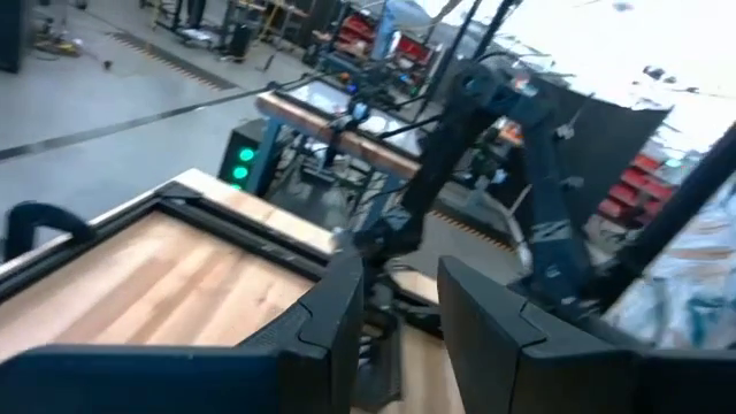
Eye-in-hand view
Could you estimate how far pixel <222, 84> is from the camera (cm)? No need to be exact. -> Somewhere near 450cm.
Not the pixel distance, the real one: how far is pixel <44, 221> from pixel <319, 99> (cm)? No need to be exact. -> roughly 158cm
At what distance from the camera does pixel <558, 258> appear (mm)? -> Roughly 419mm.
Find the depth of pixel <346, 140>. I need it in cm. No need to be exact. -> It's 159cm away.
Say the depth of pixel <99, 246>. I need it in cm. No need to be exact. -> Around 50cm.
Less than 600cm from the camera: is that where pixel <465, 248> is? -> yes
